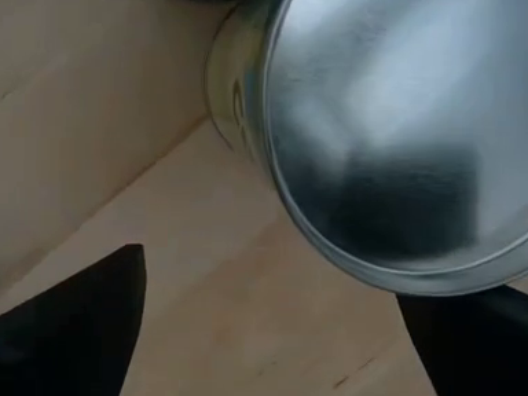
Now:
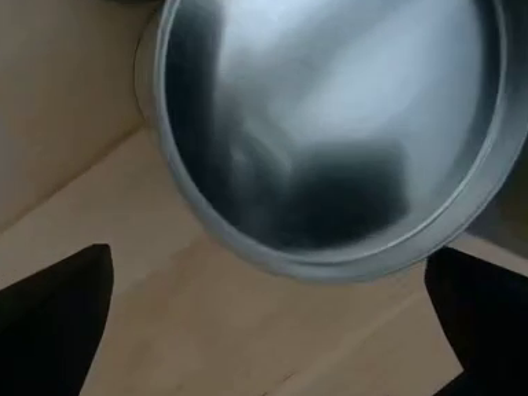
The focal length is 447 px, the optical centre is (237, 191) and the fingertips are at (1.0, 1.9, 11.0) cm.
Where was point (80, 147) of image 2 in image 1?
[156, 138]
